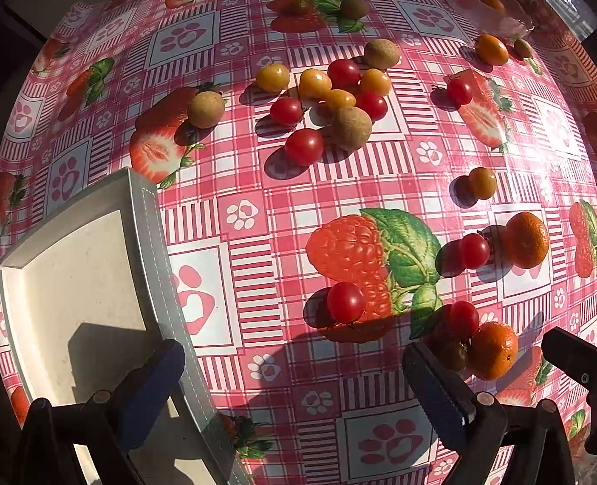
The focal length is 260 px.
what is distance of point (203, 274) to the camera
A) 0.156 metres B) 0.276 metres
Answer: A
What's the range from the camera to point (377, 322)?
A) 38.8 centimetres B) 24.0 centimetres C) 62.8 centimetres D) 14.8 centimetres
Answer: D
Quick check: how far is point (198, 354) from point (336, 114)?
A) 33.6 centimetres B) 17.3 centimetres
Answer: B
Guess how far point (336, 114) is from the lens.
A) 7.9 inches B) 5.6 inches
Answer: B
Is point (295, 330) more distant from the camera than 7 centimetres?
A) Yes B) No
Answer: A
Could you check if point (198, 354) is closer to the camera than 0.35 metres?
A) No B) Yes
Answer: B
